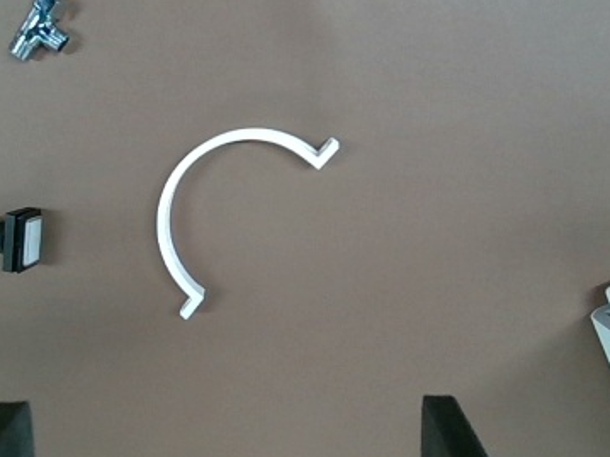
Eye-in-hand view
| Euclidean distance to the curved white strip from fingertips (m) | 0.408 |
